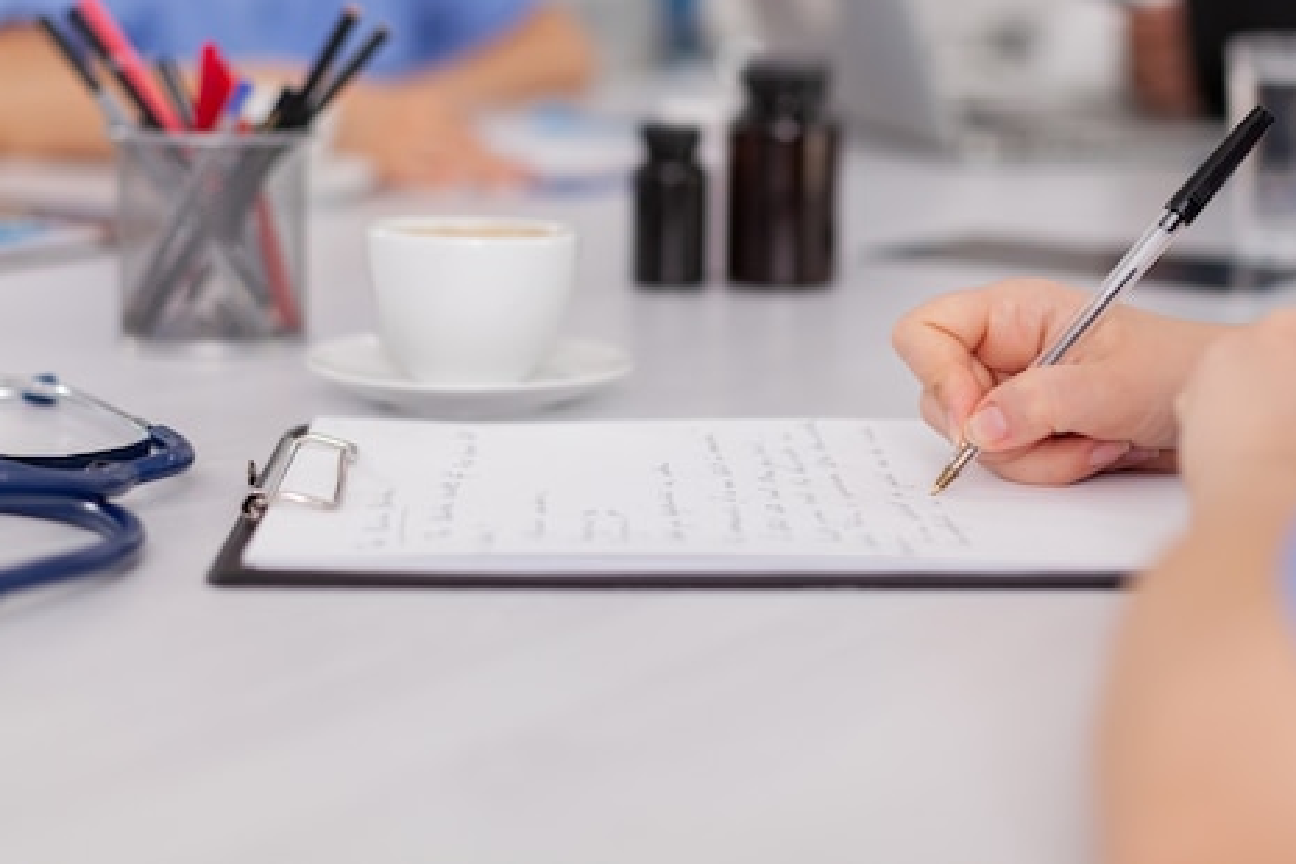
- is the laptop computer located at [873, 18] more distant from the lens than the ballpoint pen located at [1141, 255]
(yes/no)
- yes
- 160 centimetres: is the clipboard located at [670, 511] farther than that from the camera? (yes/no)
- no
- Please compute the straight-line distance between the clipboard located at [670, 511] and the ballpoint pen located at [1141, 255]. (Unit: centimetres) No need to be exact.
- 18 centimetres
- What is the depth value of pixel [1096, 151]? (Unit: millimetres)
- 1999 millimetres
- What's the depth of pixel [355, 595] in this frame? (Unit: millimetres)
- 949 millimetres
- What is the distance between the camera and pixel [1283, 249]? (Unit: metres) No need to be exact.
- 1.61 metres
